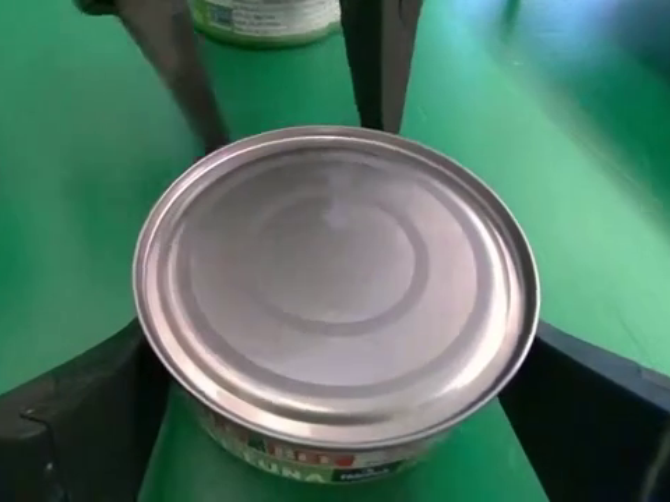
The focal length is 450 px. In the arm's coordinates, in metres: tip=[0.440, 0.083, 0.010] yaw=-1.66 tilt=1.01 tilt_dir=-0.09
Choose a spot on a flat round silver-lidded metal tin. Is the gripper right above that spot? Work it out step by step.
Flat round silver-lidded metal tin: at (335, 287)
Going straight down, the gripper lands at: (330, 329)
Error right in the image ≈ -0.001 m
Error up in the image ≈ -0.003 m
Image right, in the arm's axes = (cos(yaw), sin(yaw)) = (cos(-1.66), sin(-1.66)) = (-0.089, -0.996)
Image up, in the arm's axes = (-sin(yaw), cos(yaw)) = (0.996, -0.089)
Move = error right * image right + error up * image up = -0.001 * (-0.089, -0.996) + (-0.003) * (0.996, -0.089) = (-0.003, 0.001) m
Goal = tip + move = (0.440, 0.083) + (-0.003, 0.001) = (0.437, 0.084) m
Length of the move = sqrt((-0.003)^2 + 0.001^2) = 0.003 m
Lined up (within 0.02 m)? 0.003 < 0.02, so yes
